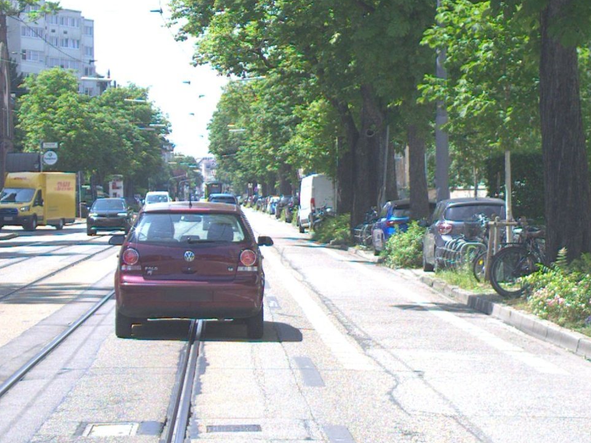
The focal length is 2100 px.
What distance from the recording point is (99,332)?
23269mm

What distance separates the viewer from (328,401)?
15.6 m

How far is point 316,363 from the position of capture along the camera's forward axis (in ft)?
62.5

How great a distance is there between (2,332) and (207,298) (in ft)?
9.22

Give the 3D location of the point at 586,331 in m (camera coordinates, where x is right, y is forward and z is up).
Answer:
(3.19, 23.18, -1.19)

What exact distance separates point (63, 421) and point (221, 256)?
765 cm

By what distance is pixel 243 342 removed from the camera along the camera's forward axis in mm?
21576

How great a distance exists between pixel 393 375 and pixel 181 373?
1829 millimetres

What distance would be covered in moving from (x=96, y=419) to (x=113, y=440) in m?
1.22

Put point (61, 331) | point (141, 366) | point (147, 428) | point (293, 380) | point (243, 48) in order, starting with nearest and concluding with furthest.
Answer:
point (147, 428)
point (293, 380)
point (141, 366)
point (61, 331)
point (243, 48)

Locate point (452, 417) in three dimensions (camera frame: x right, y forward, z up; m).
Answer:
(1.12, 14.94, -1.38)

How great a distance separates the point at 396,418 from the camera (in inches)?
576

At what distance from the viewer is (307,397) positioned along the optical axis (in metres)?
15.9

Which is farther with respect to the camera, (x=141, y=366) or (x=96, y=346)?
(x=96, y=346)

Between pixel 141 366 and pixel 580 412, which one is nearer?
pixel 580 412

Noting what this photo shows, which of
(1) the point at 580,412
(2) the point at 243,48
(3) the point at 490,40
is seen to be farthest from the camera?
(2) the point at 243,48

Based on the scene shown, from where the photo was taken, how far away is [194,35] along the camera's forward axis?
7963 cm

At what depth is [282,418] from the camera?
14384 mm

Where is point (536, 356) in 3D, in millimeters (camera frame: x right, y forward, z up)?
(2355, 20667, -1311)

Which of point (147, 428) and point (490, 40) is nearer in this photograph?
point (147, 428)

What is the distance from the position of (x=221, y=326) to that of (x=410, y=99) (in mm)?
31784

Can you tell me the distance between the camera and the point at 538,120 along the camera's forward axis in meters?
33.9

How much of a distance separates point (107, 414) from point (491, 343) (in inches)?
332
